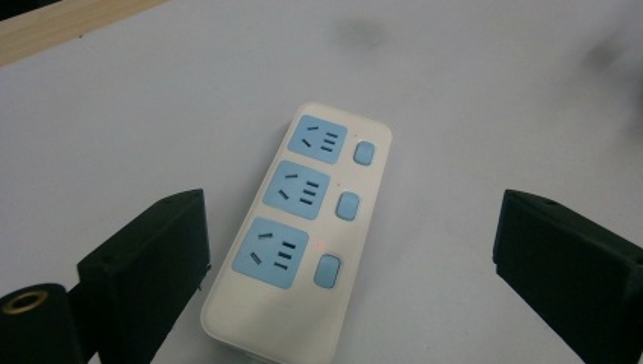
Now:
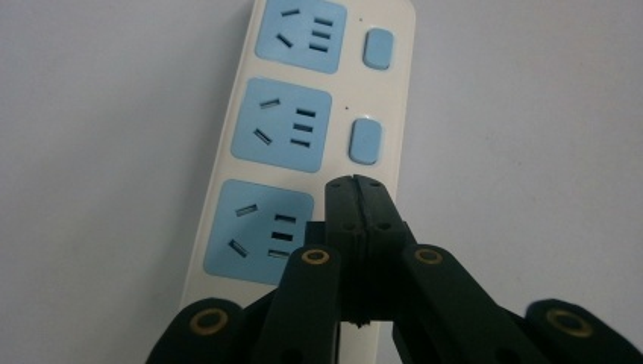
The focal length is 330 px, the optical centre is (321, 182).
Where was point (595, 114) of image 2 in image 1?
hidden
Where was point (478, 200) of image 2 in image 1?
[436, 266]
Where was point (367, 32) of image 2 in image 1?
[358, 143]
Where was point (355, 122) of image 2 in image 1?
[343, 193]
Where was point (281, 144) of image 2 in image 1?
[293, 201]
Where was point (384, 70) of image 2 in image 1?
[366, 165]
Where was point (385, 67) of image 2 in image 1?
[368, 163]
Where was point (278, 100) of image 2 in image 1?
[296, 175]
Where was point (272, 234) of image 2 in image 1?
[278, 253]
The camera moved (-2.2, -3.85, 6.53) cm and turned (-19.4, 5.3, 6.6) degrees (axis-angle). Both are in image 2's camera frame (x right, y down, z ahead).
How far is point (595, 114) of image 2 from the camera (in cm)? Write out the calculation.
Match in image 1: hidden, so can't triangulate
Estimated depth: about 18.7 cm
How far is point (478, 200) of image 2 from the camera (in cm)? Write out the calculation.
Match in image 1: (436, 266)
Lens distortion: small
With the camera's turn undone = (436, 266) rotated by (19.4, -5.3, -6.6) degrees = (403, 141)
Parallax in x = 403 - 478 = -75 px
Pixels from centre = 403 - 321 = 82 px
Depth = (focal length * move right - pixels from centre * move ahead) / parallax = (330 * (-2.2) - 82 * 6.53) / (-75) = (-726 - 535.46) / (-75) = -1261.46 / (-75) = 16.8 cm
